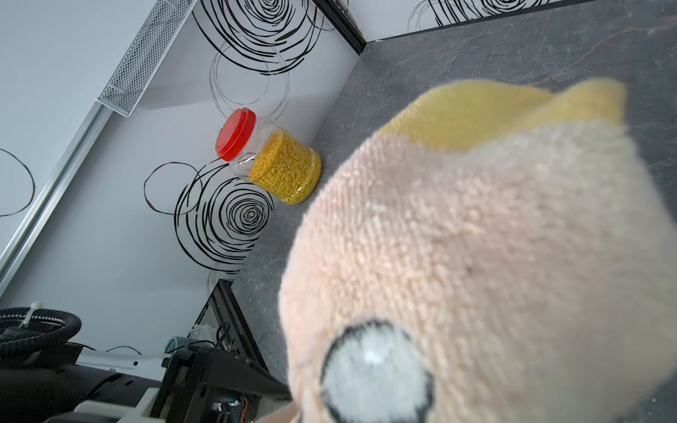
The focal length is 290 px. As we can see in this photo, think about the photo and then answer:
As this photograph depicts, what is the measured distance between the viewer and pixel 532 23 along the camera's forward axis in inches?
16.68

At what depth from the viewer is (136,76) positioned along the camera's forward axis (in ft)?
1.834

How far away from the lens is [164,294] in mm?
764

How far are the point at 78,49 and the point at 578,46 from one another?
0.815 metres

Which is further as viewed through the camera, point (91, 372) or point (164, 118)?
point (164, 118)

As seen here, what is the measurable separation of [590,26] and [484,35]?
16.2 centimetres

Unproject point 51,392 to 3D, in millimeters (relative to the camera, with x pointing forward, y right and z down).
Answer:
(216, -194, 115)

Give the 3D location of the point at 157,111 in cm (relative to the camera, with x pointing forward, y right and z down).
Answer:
(64.8, -38.4, -20.1)

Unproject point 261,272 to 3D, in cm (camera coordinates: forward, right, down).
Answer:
(70.0, -17.7, 13.1)

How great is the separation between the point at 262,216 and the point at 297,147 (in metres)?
0.268

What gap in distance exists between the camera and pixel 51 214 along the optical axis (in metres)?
0.600

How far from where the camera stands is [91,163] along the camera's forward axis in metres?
0.617

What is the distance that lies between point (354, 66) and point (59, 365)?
82.5 cm

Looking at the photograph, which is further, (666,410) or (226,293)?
(226,293)

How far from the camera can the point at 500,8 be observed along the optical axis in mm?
498

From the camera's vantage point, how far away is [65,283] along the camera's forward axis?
2.140 feet

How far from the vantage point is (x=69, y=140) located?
1.927 feet

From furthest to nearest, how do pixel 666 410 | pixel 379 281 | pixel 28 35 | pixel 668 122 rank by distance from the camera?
pixel 28 35, pixel 668 122, pixel 666 410, pixel 379 281

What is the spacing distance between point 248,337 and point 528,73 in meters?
0.665

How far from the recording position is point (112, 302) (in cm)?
70.8

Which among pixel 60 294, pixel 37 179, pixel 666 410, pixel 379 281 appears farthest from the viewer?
pixel 60 294

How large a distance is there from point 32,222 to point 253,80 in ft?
1.653
